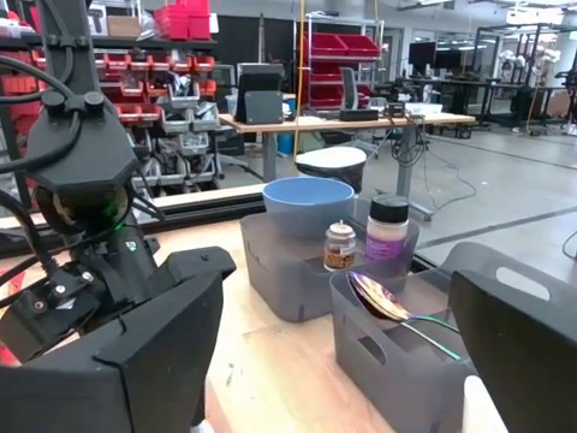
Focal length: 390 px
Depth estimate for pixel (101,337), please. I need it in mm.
68 millimeters.
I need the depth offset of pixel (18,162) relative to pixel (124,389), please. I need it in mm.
172 millimeters.
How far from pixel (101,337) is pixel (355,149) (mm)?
2487 millimeters.
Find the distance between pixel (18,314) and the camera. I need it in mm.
228 millimeters.
